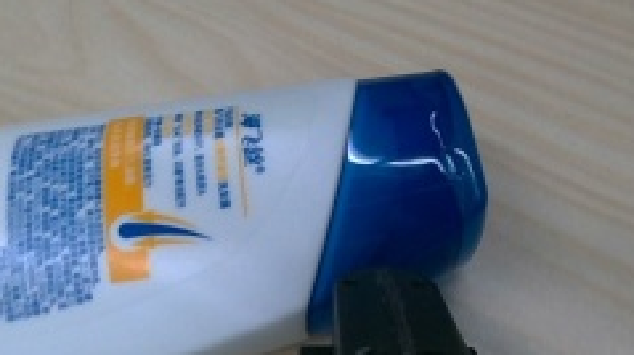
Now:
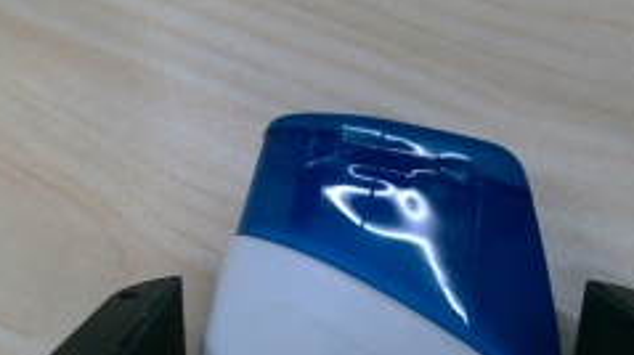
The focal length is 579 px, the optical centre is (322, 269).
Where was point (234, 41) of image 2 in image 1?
out of view
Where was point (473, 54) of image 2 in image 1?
out of view
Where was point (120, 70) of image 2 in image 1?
out of view
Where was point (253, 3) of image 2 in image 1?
out of view
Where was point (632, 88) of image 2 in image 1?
out of view
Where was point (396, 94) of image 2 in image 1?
out of view
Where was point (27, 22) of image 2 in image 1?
out of view
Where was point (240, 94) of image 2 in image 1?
out of view
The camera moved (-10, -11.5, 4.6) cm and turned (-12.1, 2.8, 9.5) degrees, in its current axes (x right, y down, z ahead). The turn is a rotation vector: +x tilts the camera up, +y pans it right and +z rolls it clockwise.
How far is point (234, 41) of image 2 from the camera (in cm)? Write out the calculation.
Same point in image 1: out of view, so can't triangulate
Depth by eye ≈ 12.3 cm
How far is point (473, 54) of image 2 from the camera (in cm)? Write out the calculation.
Same point in image 1: out of view, so can't triangulate
Depth by eye ≈ 11.9 cm
